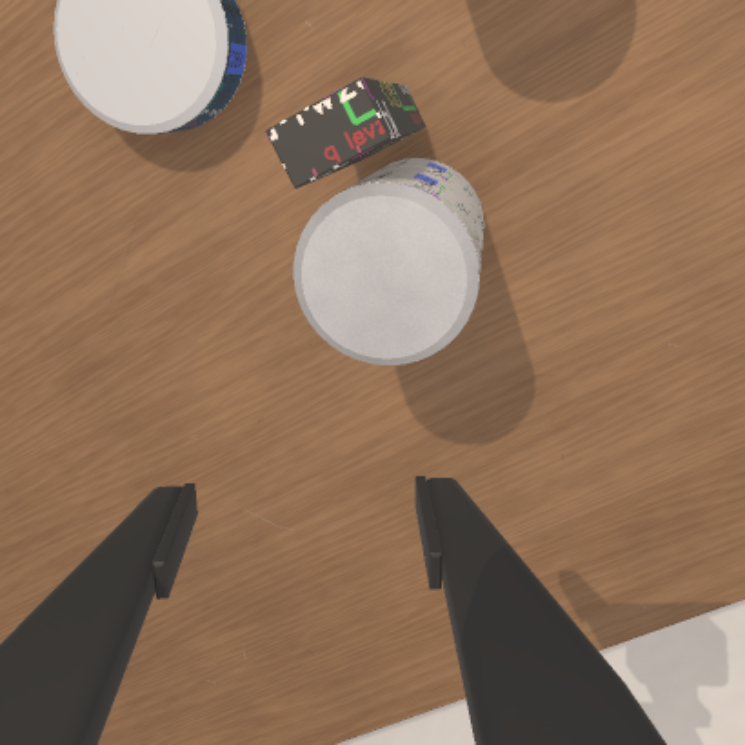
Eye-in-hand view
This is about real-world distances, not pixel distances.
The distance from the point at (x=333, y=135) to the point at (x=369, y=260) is 4.4 cm.
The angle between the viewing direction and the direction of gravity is 23°.
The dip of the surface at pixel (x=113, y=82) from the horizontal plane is 0°.
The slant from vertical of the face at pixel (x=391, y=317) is 90°.
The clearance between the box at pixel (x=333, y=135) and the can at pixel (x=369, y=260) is 0.8 cm.
